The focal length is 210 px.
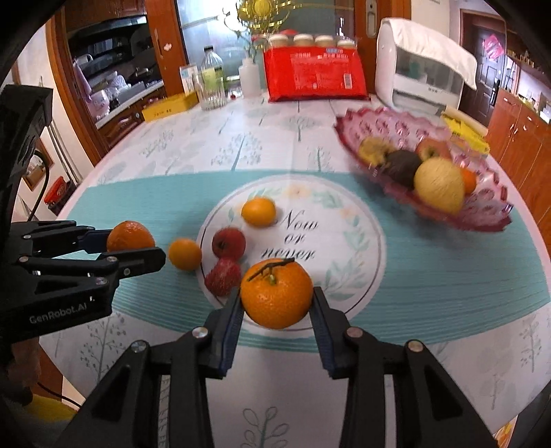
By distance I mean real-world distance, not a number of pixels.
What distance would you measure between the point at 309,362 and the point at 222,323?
0.10m

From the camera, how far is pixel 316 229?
22.3 cm

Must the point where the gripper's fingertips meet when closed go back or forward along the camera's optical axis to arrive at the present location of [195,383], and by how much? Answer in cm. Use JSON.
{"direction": "back", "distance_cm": 7.8}

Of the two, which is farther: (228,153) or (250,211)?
(228,153)

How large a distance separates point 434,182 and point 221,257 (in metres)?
0.22

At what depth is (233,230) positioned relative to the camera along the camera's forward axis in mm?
192

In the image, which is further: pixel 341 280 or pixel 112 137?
pixel 112 137

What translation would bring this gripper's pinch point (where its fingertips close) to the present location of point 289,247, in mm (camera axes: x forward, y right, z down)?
(83, 13, -26)

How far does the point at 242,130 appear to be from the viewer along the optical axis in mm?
386

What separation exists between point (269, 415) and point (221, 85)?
0.69 m

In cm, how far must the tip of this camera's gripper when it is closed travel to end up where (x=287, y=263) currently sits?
3.1

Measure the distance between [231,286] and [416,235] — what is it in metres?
0.21

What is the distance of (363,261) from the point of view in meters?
0.20

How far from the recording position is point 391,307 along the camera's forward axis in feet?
0.54

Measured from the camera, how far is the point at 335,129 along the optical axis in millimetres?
224

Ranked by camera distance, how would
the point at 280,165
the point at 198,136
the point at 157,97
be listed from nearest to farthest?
the point at 280,165 → the point at 198,136 → the point at 157,97

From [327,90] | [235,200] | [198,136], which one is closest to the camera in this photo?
[235,200]

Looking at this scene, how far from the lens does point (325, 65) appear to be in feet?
1.34

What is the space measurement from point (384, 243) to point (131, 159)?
525 mm

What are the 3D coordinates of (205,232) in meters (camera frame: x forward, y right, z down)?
(0.233, -0.081, -0.005)

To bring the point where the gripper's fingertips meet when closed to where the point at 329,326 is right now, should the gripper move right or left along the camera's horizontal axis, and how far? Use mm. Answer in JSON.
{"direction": "right", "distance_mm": 22}

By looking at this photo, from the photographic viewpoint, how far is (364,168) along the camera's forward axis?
0.17 metres

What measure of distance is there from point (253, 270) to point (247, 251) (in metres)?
0.10

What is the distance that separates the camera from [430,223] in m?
0.22

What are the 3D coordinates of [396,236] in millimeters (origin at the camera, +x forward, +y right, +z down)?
(210, 136, -1)

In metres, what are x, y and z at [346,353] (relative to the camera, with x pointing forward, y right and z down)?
(0.068, 0.027, 0.044)

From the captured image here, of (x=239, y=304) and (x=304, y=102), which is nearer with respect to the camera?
(x=239, y=304)
